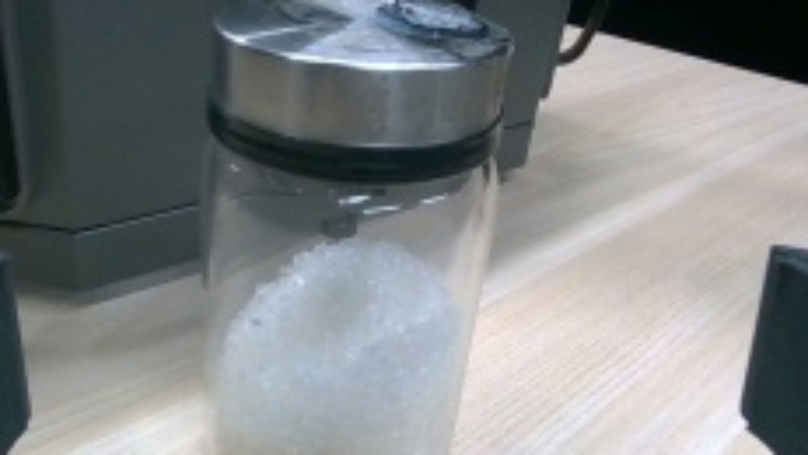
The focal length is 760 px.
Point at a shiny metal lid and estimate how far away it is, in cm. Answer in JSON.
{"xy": [355, 68], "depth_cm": 12.0}
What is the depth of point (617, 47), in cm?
61.1
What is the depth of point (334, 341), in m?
0.14
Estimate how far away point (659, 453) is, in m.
0.19
